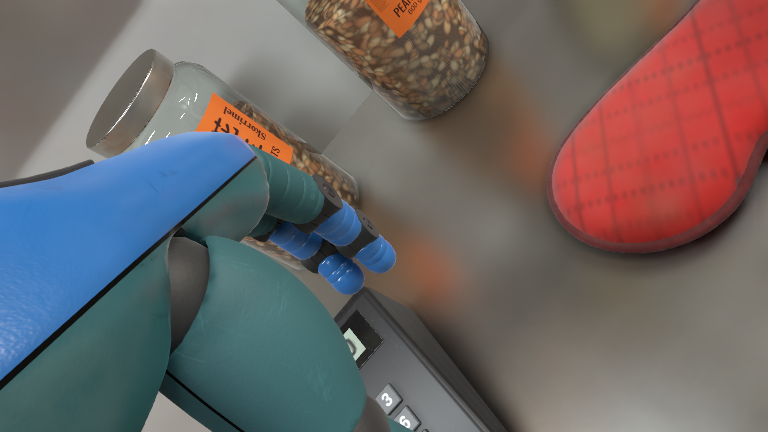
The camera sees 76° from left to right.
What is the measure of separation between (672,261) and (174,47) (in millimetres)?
626

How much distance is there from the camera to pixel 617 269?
13.45 inches

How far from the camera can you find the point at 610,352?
320 mm

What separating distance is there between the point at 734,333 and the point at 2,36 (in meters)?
0.75

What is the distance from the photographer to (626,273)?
336mm

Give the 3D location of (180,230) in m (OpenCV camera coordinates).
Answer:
(-0.036, 0.003, 0.088)

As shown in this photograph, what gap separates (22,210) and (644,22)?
18.71 inches

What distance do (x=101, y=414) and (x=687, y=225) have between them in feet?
1.09

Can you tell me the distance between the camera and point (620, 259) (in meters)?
0.34

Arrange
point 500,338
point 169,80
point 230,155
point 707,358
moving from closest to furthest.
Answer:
point 230,155
point 707,358
point 500,338
point 169,80

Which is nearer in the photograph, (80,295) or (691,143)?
(80,295)

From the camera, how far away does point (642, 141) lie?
34.2cm

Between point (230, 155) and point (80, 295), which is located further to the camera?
point (230, 155)

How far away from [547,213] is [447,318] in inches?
4.67

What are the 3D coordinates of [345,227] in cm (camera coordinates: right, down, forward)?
(-1.4, 0.4, 18.1)

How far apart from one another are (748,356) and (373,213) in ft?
1.15

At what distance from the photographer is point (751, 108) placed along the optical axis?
306 mm

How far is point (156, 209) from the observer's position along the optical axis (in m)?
0.08

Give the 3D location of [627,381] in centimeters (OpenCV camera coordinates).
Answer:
(15.0, 10.2, 30.7)

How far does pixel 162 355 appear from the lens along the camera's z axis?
0.239 feet

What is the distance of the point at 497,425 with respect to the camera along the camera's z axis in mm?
330

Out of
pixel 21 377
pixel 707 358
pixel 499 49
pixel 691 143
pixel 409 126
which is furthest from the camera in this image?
pixel 409 126

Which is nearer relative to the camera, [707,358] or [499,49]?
[707,358]
